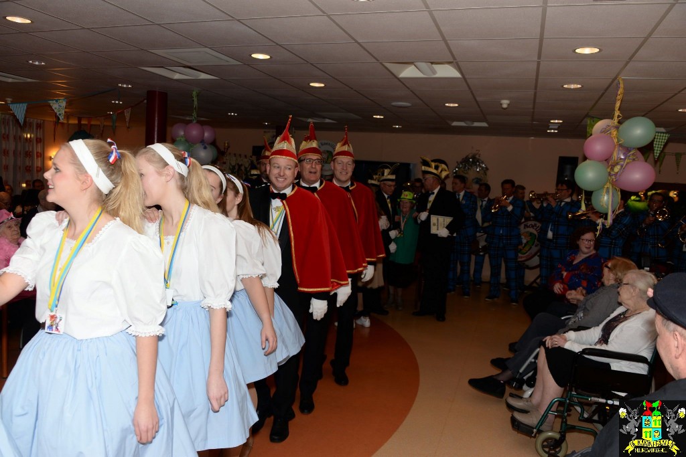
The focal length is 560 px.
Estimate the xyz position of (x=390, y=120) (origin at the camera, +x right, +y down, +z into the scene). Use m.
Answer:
(0.81, -1.83, 9.50)

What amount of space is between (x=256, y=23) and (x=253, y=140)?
31.2 ft

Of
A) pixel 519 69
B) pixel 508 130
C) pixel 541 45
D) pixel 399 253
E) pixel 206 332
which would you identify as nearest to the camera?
pixel 206 332

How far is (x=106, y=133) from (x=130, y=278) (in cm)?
1570

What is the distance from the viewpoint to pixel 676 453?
4.24 ft

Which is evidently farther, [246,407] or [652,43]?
[652,43]

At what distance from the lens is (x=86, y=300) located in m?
1.77

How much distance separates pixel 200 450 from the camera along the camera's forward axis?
7.29ft

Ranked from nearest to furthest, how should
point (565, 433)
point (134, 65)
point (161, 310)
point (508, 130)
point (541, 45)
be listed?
1. point (161, 310)
2. point (565, 433)
3. point (541, 45)
4. point (134, 65)
5. point (508, 130)

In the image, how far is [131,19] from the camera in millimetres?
4316

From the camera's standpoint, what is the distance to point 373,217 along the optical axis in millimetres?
5332

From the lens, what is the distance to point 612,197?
16.5ft

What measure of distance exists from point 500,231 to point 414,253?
90.7 inches

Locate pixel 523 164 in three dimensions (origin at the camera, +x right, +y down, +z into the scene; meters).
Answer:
(3.57, -1.26, 11.13)

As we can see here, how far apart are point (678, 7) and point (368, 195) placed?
284 centimetres

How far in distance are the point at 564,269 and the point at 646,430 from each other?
4.11 m

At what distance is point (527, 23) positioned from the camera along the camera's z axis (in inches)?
144

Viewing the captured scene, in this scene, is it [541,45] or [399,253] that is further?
[399,253]

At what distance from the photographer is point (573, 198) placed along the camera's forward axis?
8250 mm

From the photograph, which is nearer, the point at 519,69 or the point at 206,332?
the point at 206,332

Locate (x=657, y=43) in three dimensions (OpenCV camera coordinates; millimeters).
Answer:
(2177, -1280, 3902)

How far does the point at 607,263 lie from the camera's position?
4.14 meters

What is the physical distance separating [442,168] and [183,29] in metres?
3.72
